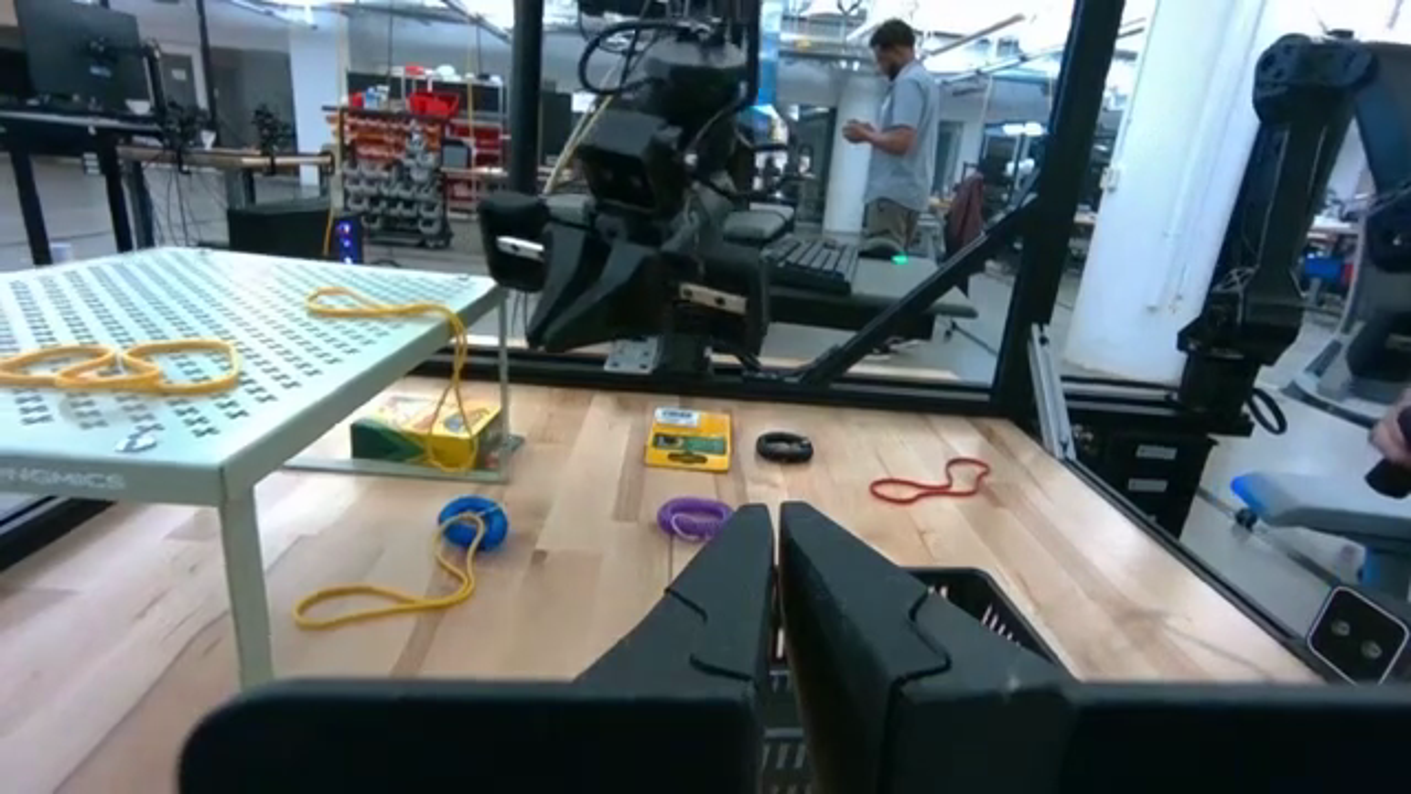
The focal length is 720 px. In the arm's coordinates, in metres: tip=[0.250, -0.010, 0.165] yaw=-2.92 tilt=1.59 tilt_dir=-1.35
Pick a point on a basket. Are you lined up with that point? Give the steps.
Basket: pixel (966, 585)
Going straight down, the gripper lands: below the image
Gap right in the image ~ 0.133 m
Gap up in the image ~ 0.221 m
Image right, in the arm's axes = (cos(yaw), sin(yaw)) = (cos(-2.92), sin(-2.92)) = (-0.976, -0.220)
Image up, in the arm's axes = (-sin(yaw), cos(yaw)) = (0.220, -0.976)
Move = gap right * image right + gap up * image up = 0.133 * (-0.976, -0.220) + 0.221 * (0.220, -0.976) = (-0.081, -0.245) m
Target = tip + move = (0.250, -0.010) + (-0.081, -0.245) = (0.169, -0.255) m
Length of the move = sqrt((-0.081)**2 + (-0.245)**2) = 0.258 m
Lined up (within 0.02 m)? 0.258 >= 0.02, so no
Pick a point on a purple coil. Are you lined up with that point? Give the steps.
Purple coil: pixel (693, 517)
Going straight down, the gripper lands: below the image
Gap right in the image ~ -0.009 m
Gap up in the image ~ 0.357 m
Image right, in the arm's axes = (cos(yaw), sin(yaw)) = (cos(-2.92), sin(-2.92)) = (-0.976, -0.220)
Image up, in the arm's axes = (-sin(yaw), cos(yaw)) = (0.220, -0.976)
Move = gap right * image right + gap up * image up = -0.009 * (-0.976, -0.220) + 0.357 * (0.220, -0.976) = (0.087, -0.346) m
Target = tip + move = (0.250, -0.010) + (0.087, -0.346) = (0.337, -0.356) m
Length of the move = sqrt(0.087**2 + (-0.346)**2) = 0.357 m
Lined up (within 0.02 m)? 0.357 >= 0.02, so no
